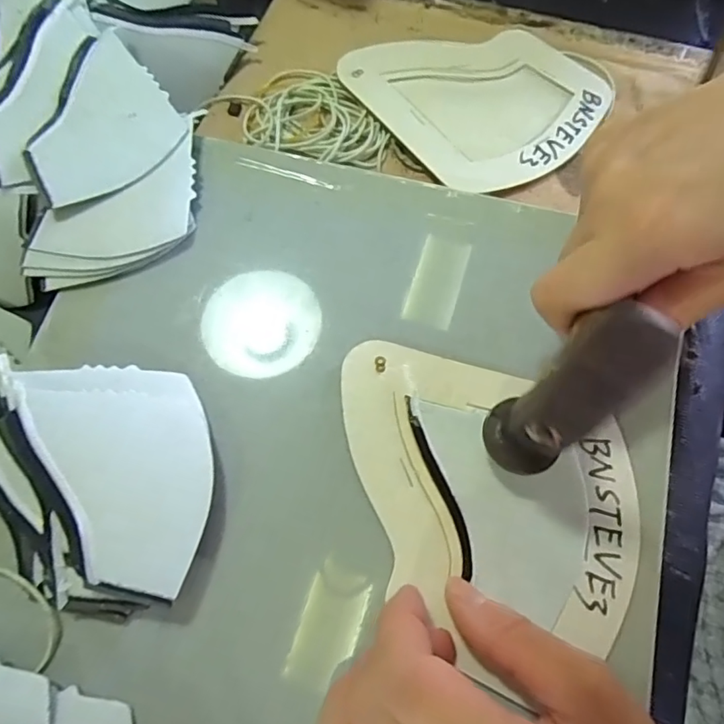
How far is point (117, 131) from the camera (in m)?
0.257
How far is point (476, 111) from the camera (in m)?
0.306
